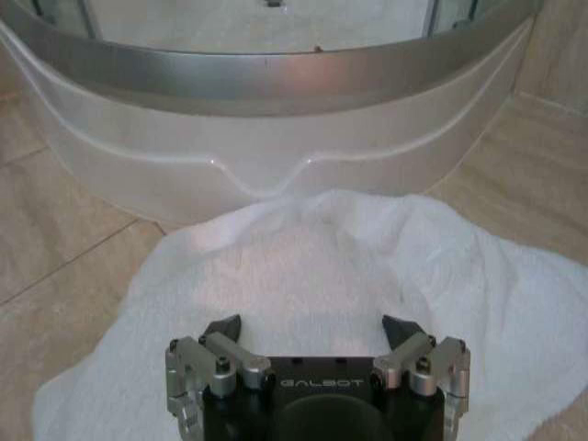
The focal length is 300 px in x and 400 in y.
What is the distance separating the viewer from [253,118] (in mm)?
385

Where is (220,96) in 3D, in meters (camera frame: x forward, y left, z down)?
(0.378, 0.097, -0.123)

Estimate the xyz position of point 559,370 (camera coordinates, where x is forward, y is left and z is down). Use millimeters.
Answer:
(310, -270, 111)

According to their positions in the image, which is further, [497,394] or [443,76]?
[443,76]

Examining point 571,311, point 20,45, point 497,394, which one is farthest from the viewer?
point 20,45

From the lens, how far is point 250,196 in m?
0.418

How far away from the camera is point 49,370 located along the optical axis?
344 millimetres

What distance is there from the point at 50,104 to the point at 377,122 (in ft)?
1.716

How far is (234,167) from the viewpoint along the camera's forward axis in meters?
0.405

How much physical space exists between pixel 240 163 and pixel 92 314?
0.239 metres

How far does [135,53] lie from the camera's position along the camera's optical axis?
373 mm

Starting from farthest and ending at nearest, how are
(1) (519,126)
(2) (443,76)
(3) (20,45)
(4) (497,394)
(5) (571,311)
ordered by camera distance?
(1) (519,126), (3) (20,45), (2) (443,76), (5) (571,311), (4) (497,394)

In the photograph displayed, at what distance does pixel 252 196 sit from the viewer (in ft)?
1.369

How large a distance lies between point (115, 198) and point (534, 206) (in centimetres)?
68.4

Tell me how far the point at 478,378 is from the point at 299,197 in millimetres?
257

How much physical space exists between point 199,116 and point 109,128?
0.146 m

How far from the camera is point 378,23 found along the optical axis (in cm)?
77.1

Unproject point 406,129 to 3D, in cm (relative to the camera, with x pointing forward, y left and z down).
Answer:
(43.4, -15.7, -10.6)

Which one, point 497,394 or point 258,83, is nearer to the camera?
point 497,394

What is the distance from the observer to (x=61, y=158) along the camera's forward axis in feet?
1.802

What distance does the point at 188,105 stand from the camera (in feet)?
1.265

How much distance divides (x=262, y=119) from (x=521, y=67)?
697 millimetres

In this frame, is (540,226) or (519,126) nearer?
(540,226)
